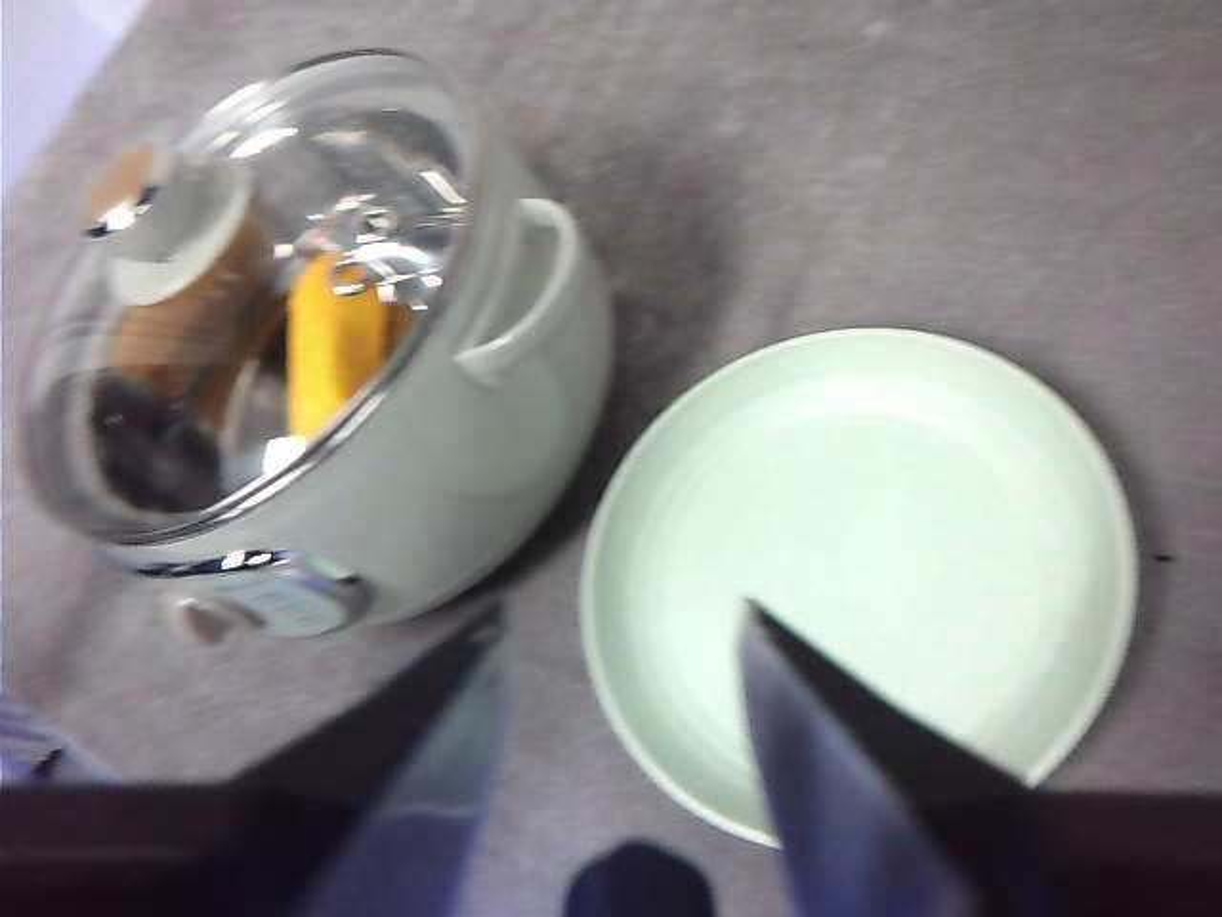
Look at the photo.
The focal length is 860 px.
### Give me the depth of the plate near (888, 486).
The plate near (888, 486) is at a depth of 34.5 cm.

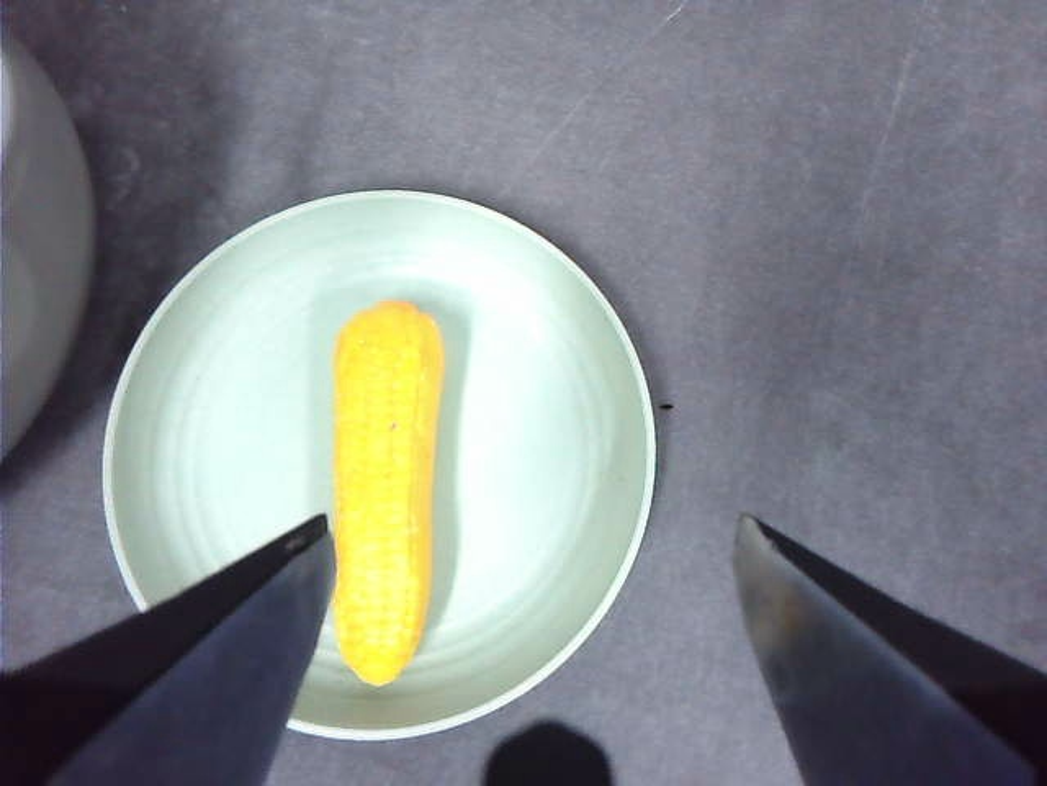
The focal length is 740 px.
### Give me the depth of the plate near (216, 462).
The plate near (216, 462) is at a depth of 28.8 cm.

